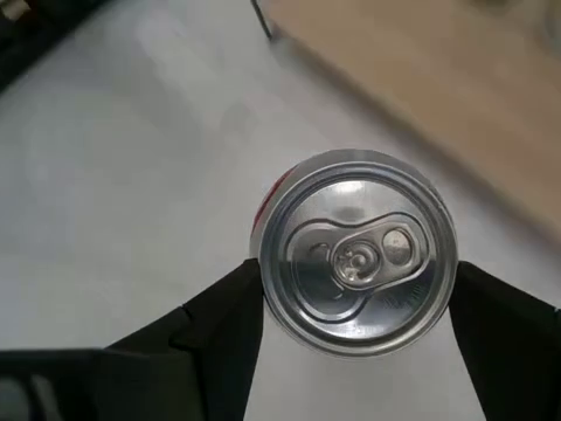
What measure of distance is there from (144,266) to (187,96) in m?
0.201

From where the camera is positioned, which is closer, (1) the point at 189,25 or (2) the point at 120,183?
(2) the point at 120,183

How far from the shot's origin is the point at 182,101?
45.9 cm

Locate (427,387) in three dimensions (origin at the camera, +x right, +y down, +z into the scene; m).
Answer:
(0.116, 0.140, 0.287)

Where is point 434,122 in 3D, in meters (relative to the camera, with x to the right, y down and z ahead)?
(0.132, -0.076, 0.313)

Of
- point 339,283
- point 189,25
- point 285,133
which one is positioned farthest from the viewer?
point 189,25

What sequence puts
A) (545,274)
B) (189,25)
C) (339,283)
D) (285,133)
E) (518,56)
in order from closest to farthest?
(339,283)
(545,274)
(518,56)
(285,133)
(189,25)

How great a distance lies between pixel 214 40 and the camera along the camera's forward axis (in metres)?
0.477

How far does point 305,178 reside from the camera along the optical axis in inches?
4.22

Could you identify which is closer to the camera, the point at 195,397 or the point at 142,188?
the point at 195,397

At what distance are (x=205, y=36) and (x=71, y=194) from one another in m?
0.245

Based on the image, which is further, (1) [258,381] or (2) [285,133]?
(2) [285,133]

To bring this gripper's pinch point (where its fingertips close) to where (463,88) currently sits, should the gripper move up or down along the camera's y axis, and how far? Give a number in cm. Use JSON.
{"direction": "up", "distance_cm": 12.6}

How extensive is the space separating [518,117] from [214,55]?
344mm

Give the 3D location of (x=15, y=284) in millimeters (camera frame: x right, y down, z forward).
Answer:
(-282, 80, 437)

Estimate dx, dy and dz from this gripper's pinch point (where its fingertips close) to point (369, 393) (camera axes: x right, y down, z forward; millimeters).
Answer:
(50, 128, 191)

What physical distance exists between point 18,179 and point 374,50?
0.438m

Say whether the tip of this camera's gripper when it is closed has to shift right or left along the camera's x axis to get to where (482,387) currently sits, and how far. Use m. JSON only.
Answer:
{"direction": "right", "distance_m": 0.023}

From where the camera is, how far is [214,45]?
0.475 metres

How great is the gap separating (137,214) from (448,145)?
320 mm

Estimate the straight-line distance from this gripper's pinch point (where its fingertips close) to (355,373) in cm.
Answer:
23.4

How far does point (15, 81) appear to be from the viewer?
0.546 m

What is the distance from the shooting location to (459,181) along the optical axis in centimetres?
31.7

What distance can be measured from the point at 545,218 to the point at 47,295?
473 millimetres

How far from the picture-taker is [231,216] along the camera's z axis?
390mm

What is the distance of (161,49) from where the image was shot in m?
0.496

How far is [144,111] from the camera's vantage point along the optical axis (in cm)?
47.0
